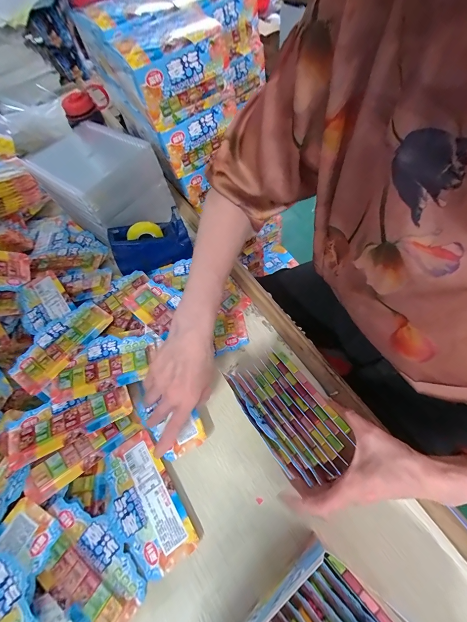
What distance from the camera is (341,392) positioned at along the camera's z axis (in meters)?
0.361

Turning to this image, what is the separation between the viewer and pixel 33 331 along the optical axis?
447 mm

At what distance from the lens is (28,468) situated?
337 mm

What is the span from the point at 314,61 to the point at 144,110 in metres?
0.347

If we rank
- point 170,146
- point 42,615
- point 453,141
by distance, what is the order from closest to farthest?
point 453,141, point 42,615, point 170,146

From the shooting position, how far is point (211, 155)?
54.4cm

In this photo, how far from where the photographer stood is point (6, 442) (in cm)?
34.8

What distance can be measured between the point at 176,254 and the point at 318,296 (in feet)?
0.895

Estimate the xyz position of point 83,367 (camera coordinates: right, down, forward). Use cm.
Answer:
(-20.9, 7.8, 39.1)

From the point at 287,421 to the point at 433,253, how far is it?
223mm

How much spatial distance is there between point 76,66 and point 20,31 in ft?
0.898

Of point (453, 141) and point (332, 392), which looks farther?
point (332, 392)

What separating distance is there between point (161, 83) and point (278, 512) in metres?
0.601

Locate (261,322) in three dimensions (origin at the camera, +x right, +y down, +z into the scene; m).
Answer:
(0.045, 0.017, 0.439)

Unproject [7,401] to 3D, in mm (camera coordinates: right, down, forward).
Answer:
(-339, 136, 420)

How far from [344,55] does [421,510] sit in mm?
428

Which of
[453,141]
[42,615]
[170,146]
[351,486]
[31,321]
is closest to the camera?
[453,141]

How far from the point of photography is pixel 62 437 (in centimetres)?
34.6

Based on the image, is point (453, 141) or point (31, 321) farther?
point (31, 321)

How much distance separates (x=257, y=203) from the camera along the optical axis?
0.368 m

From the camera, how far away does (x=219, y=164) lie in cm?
32.6

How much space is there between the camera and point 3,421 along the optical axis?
14.65 inches
